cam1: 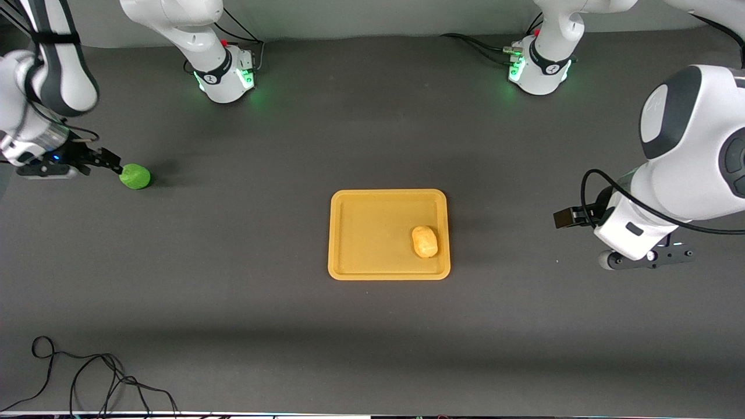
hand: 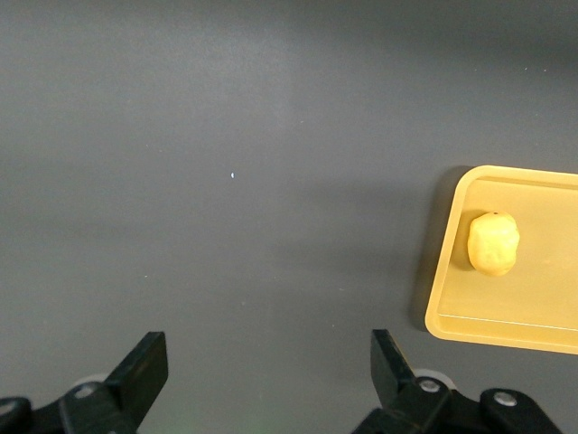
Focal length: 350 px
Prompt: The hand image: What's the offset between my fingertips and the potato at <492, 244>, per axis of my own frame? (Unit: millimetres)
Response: 272 mm to the right; 6 mm up; 291 mm forward.

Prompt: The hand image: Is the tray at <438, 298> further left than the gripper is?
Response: No.

